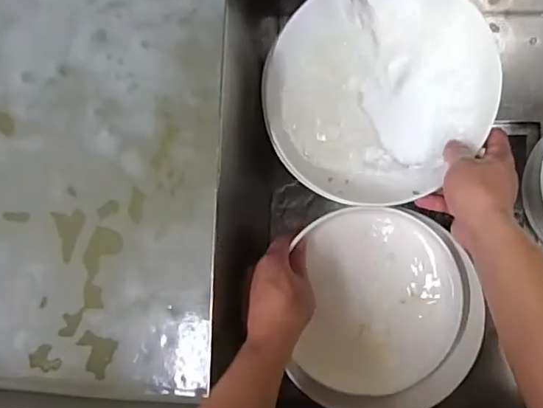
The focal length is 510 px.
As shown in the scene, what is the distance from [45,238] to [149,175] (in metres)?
0.147

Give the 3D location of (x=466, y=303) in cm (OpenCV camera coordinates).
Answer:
(23.4, 11.9, 58.3)

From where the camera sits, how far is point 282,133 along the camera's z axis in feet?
2.008

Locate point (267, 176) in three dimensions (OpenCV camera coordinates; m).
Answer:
(-0.003, -0.035, 0.696)

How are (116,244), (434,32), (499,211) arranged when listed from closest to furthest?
(499,211), (434,32), (116,244)

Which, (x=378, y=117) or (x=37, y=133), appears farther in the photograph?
(x=37, y=133)

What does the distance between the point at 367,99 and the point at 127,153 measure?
289 mm

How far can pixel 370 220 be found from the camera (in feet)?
2.035

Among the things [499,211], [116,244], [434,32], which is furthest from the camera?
[116,244]

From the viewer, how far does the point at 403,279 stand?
61.3 cm

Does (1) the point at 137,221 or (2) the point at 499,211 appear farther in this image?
(1) the point at 137,221

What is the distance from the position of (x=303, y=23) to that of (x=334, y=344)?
38.3 cm

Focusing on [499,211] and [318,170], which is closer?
[499,211]

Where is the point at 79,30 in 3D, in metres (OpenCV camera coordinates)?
(-0.225, -0.205, 0.682)

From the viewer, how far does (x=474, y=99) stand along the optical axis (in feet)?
1.794

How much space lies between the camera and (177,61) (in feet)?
2.105

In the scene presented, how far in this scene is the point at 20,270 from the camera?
25.93 inches

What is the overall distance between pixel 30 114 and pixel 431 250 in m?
0.514

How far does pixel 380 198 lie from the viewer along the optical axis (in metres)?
0.567

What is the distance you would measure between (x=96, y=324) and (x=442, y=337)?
1.324 feet

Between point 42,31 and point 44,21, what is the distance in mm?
12

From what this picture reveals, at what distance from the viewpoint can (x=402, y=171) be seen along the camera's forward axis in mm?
575

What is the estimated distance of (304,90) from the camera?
2.038ft
